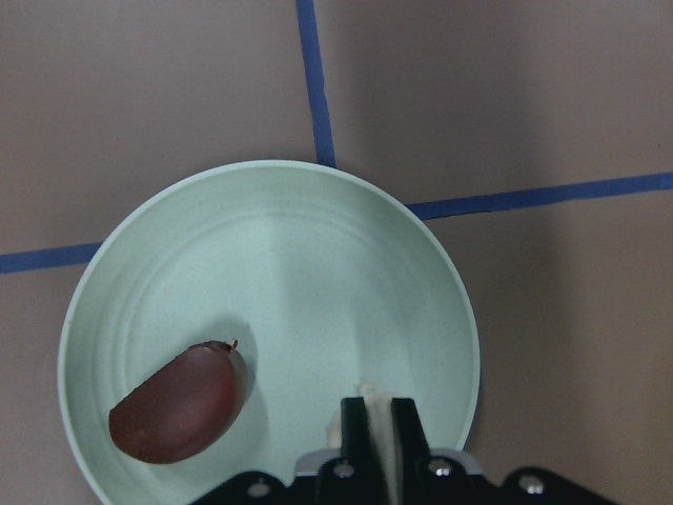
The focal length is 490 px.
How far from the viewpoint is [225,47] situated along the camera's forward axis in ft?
0.845

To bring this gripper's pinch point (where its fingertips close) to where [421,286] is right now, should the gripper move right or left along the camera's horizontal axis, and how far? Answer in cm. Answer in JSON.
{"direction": "right", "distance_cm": 2.9}

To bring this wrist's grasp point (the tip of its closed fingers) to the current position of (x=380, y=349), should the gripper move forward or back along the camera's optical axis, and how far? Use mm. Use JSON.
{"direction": "forward", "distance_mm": 94}

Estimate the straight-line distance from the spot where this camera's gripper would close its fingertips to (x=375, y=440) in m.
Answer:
0.020

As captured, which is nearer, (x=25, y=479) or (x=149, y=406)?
(x=149, y=406)

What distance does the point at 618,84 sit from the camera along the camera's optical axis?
0.281 m

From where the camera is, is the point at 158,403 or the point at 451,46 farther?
the point at 451,46

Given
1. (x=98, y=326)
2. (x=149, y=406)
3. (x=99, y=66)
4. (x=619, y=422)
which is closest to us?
(x=149, y=406)

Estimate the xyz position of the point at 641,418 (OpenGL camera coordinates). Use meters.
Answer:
(0.169, -0.094, -0.272)

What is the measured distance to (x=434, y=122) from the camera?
26.8 cm

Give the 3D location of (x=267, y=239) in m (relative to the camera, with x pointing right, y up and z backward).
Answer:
(-0.038, 0.006, -0.250)

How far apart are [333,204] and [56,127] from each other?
147 millimetres

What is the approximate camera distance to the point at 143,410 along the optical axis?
20.9cm

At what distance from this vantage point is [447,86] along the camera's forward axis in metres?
0.269

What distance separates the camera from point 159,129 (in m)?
0.252

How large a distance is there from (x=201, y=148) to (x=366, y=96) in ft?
0.304

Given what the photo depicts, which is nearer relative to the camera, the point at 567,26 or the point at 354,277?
the point at 354,277

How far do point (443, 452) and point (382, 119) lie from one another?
188 millimetres

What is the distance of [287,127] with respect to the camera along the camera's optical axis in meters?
0.259

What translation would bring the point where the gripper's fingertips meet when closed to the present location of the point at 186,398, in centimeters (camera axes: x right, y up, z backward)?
(-7.9, -0.5, -5.0)

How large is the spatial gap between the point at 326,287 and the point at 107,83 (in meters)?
0.154

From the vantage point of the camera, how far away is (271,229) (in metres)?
0.250

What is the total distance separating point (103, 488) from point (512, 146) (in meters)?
0.268

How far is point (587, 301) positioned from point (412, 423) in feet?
0.587

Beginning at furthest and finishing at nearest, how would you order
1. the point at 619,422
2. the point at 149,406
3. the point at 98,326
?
the point at 619,422 > the point at 98,326 > the point at 149,406

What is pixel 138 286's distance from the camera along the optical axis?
239 millimetres

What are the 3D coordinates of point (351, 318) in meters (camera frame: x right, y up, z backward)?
(0.006, -0.035, -0.254)
